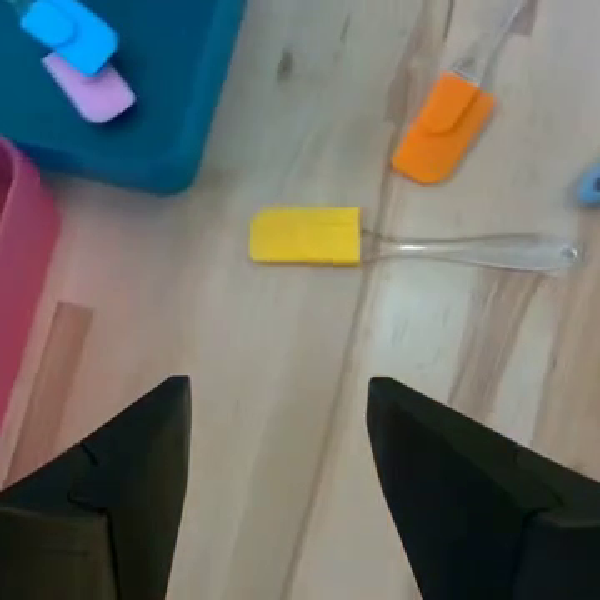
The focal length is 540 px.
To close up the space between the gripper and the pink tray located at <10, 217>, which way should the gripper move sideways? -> left
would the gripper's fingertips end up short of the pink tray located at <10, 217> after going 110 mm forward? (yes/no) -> yes
